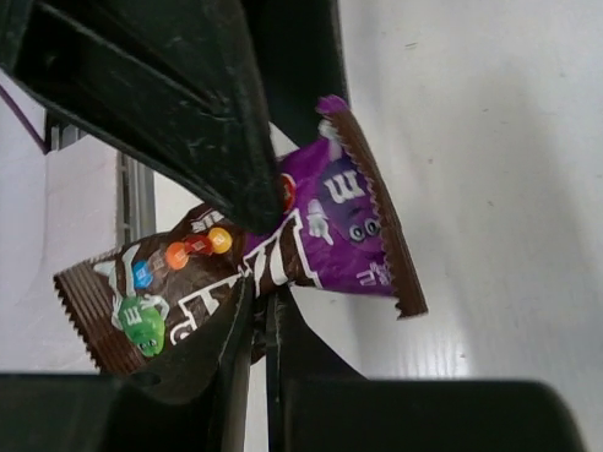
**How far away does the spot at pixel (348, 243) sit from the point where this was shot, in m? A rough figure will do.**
It's roughly 0.12 m from the lens.

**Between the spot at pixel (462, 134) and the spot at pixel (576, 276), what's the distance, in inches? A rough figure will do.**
Around 3 in.

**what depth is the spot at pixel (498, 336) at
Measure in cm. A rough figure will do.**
I'd estimate 21 cm.

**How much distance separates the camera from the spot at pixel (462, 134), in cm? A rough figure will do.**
24 cm from the camera.

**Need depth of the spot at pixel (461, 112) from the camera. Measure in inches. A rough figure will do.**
Close to 10 in.

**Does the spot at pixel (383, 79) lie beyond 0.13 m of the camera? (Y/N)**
Y

